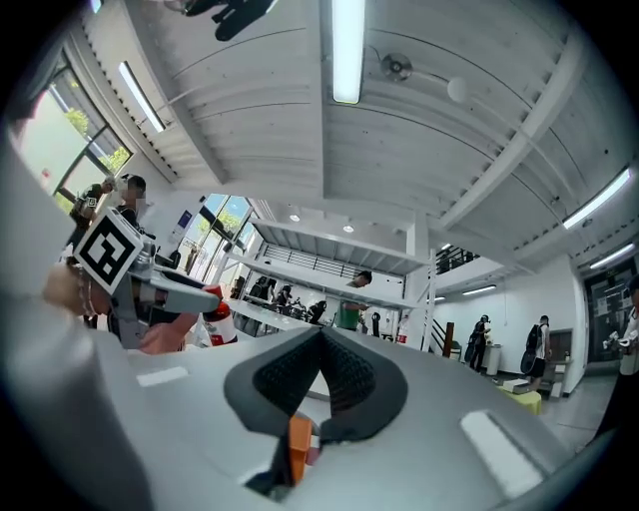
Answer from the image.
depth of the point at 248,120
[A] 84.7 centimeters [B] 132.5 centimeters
B
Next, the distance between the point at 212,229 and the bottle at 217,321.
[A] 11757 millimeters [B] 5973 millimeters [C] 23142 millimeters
B
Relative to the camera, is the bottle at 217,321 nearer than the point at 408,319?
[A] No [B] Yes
B
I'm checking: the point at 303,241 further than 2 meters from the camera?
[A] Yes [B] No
B
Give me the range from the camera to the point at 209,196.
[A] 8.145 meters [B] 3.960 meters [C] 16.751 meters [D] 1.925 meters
B
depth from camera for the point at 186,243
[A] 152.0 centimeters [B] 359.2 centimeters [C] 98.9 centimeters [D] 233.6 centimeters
B
